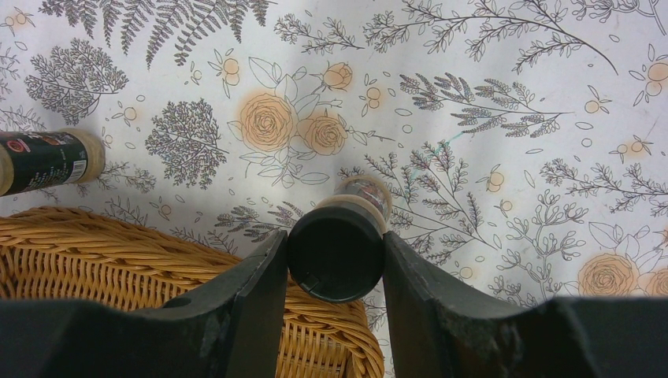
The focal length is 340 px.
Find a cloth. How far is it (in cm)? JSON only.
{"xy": [483, 100], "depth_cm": 22.1}
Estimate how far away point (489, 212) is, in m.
0.23
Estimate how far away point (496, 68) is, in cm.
21.7
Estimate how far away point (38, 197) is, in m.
0.26
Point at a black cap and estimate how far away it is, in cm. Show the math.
Location: (335, 240)
Endpoints: (335, 206), (335, 302)
Size in the image = 302 - 206 = 96 px
Actual size ≈ 3.8 cm
Depth = focal length * actual size / size in the image = 340 * 3.8 / 96 = 13.5 cm
